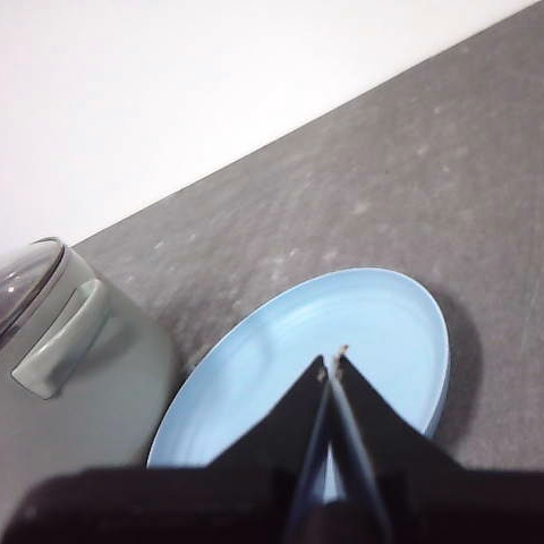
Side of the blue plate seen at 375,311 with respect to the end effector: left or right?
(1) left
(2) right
2
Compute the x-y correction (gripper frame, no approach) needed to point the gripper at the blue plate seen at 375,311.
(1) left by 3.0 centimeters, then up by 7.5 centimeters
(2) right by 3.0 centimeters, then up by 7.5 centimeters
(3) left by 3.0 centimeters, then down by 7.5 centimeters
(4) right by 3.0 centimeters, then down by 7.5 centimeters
4
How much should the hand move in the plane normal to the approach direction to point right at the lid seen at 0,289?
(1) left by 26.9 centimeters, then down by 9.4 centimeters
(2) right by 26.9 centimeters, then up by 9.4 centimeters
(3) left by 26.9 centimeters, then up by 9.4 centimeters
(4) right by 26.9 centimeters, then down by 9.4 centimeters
1
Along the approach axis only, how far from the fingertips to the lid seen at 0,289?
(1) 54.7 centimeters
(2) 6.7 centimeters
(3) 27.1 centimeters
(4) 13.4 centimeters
3
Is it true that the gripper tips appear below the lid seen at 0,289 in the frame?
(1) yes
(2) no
1
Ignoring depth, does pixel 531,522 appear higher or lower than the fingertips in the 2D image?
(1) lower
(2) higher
1
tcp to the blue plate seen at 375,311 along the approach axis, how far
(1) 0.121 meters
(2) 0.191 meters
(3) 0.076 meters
2
